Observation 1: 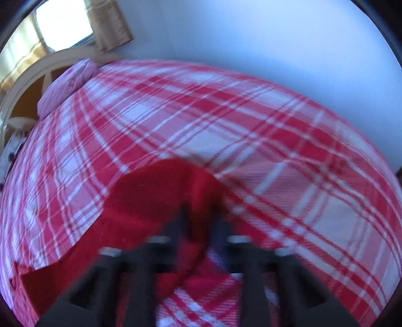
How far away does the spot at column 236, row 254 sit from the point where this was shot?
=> 0.067m
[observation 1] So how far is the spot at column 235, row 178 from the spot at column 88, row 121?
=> 0.350m
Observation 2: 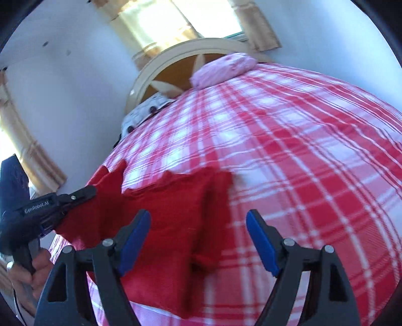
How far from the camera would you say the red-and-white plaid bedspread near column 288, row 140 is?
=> 0.243m
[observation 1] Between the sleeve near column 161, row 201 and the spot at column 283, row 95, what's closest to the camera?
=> the sleeve near column 161, row 201
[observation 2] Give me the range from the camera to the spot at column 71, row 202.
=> 0.120m
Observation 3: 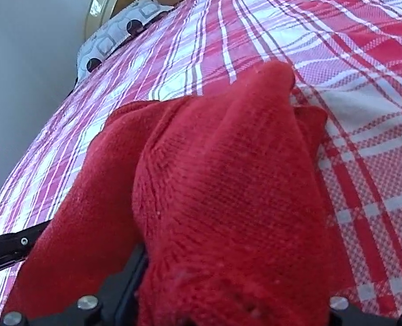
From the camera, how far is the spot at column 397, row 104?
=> 0.128m
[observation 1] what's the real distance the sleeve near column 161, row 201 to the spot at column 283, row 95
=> 0.260m
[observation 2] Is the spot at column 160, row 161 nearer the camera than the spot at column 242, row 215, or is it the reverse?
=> the spot at column 242, row 215
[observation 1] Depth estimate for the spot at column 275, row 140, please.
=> 0.148m
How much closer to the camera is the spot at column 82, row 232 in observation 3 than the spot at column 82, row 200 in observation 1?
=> 0.038m
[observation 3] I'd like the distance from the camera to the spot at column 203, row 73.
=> 0.312m
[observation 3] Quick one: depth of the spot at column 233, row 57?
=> 0.297m
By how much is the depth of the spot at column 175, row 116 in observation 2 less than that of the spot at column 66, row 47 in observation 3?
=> 0.820m
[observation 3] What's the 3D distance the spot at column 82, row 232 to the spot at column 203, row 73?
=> 0.245m
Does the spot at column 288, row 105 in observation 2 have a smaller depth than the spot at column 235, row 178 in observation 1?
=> no
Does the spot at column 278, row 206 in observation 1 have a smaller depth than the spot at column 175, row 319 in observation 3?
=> no
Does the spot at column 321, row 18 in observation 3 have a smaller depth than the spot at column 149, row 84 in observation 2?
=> yes
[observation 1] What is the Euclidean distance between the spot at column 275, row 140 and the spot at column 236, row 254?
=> 0.128m
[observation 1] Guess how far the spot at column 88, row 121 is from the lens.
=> 0.284m
